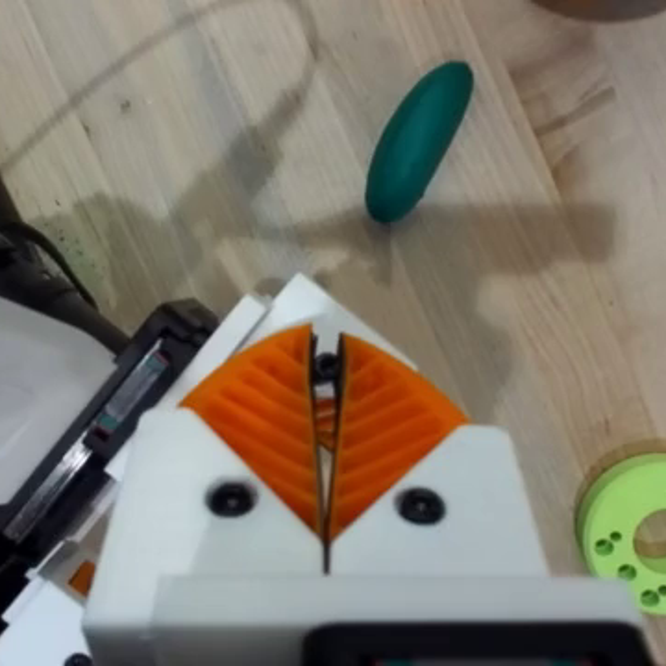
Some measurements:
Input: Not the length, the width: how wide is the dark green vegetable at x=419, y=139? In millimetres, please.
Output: 33 mm
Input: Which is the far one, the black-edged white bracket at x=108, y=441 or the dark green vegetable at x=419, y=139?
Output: the dark green vegetable
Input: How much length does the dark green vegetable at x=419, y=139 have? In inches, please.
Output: 3.6 in
